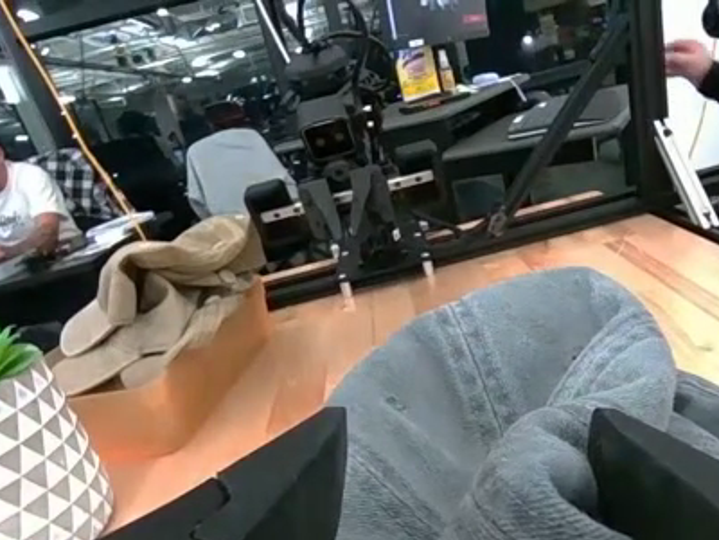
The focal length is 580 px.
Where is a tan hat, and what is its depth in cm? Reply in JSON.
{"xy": [153, 333], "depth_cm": 49.3}
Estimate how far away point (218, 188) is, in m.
3.189
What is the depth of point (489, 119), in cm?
163.0
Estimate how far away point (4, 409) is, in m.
0.346
